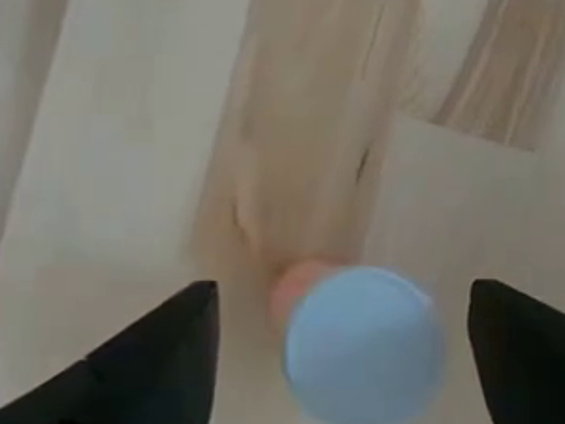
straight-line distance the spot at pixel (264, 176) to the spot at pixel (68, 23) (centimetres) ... 6.8
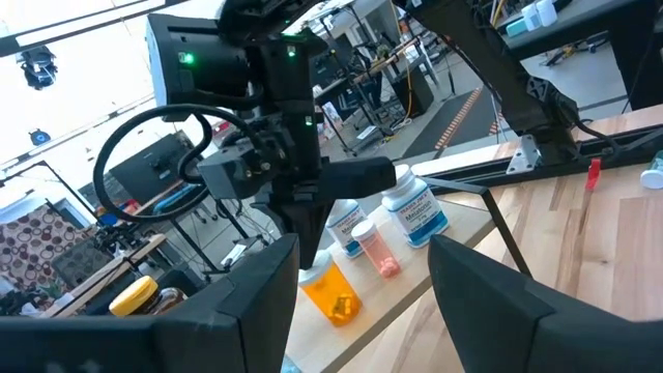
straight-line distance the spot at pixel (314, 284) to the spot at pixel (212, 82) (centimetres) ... 20.3
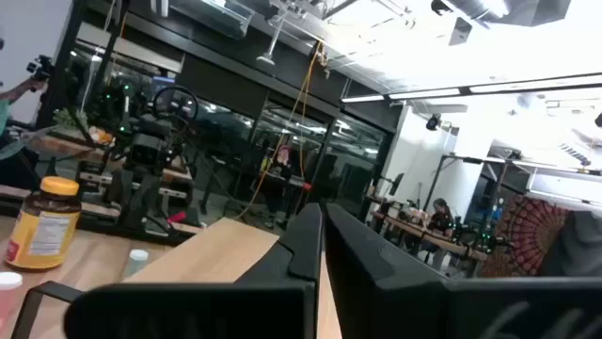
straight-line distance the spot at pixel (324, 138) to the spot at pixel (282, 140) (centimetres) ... 60.2
